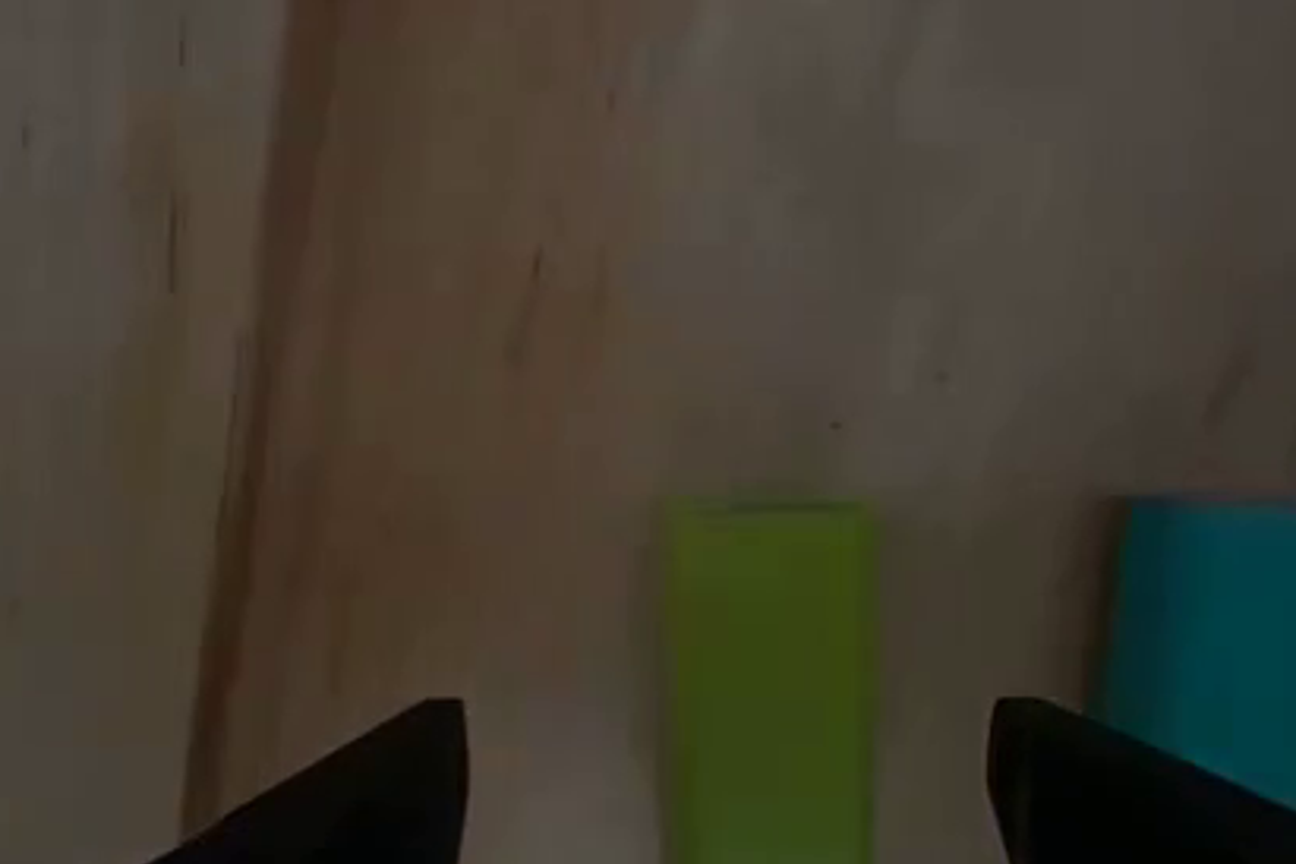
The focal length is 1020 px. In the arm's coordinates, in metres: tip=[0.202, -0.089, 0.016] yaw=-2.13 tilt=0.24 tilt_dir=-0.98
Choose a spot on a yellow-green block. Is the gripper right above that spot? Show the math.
Yellow-green block: at (770, 796)
Where the gripper would land: (712, 718)
Gap right in the picture ≈ 0.007 m
Gap up in the picture ≈ -0.010 m
Picture right, in the arm's axes = (cos(yaw), sin(yaw)) = (cos(-2.13), sin(-2.13)) = (-0.531, -0.848)
Picture up, in the arm's axes = (-sin(yaw), cos(yaw)) = (0.848, -0.531)
Move = gap right × picture right + gap up × picture up = 0.007 × (-0.531, -0.848) + (-0.010) × (0.848, -0.531) = (-0.012, -0.001) m
Goal = tip + move = (0.202, -0.089) + (-0.012, -0.001) = (0.190, -0.090) m
Distance to move = √((-0.012)² + (-0.001)²) = 0.012 m
Lined up (within 0.02 m)? 0.012 < 0.02, so yes
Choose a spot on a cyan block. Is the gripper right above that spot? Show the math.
Cyan block: at (1228, 654)
Where the gripper would land: (712, 718)
Gap right in the picture ≈ 0.062 m
Gap up in the picture ≈ 0.007 m
Picture right, in the arm's axes = (cos(yaw), sin(yaw)) = (cos(-2.13), sin(-2.13)) = (-0.531, -0.848)
Picture up, in the arm's axes = (-sin(yaw), cos(yaw)) = (0.848, -0.531)
Move = gap right × picture right + gap up × picture up = 0.062 × (-0.531, -0.848) + 0.007 × (0.848, -0.531) = (-0.027, -0.056) m
Goal = tip + move = (0.202, -0.089) + (-0.027, -0.056) = (0.175, -0.145) m
Distance to move = √((-0.027)² + (-0.056)²) = 0.062 m
Lined up (within 0.02 m)? 0.062 ≥ 0.02, so no
